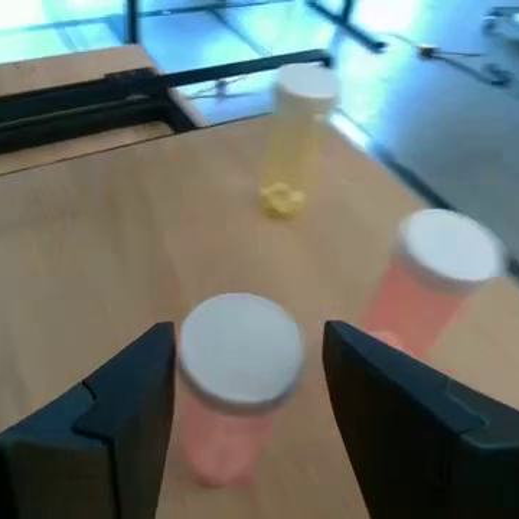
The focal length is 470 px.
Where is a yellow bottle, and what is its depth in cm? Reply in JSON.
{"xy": [307, 87], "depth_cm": 17.0}
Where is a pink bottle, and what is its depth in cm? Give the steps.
Location: (240, 348)
Opposite edges: (188, 389), (291, 389)
Size in pixels = 291 - 188 = 103 px
Physical size ≈ 2.1 cm
Depth = focal length * physical size / size in pixels = 470 * 2.1 / 103 = 9.6 cm
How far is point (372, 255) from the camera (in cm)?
20.5
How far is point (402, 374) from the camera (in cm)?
7.7
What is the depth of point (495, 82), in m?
2.568
